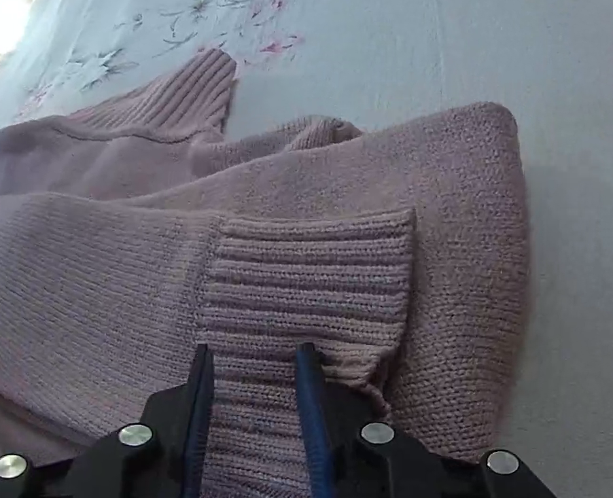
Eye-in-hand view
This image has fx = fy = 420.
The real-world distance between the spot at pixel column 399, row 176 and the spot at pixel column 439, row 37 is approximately 23 centimeters.
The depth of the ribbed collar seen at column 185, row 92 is 29 centimeters.
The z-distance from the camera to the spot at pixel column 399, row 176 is 14 centimeters.
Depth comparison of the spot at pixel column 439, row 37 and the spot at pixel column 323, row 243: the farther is the spot at pixel column 439, row 37.
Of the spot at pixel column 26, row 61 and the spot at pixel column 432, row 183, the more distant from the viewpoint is the spot at pixel column 26, row 61.
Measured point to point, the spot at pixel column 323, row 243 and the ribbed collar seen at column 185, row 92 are 23 centimeters apart.
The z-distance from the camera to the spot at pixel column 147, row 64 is 41 centimeters.
